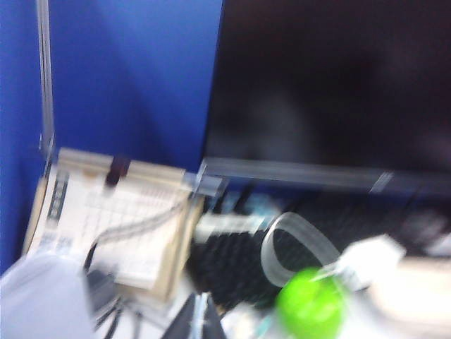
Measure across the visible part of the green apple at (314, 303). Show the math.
Physical size: about 8.0 cm
Edges: (276, 303), (344, 303)
Size in the image = 344 - 276 = 68 px
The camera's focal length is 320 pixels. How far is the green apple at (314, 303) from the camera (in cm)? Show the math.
Distance from the camera = focal length * physical size / size in the image = 320 * 8.0 / 68 = 37.6 cm
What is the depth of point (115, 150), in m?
0.571
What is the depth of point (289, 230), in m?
0.527
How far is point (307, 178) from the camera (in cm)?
50.1
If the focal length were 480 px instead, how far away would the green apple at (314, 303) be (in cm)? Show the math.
Distance from the camera = focal length * physical size / size in the image = 480 * 8.0 / 68 = 56.5 cm
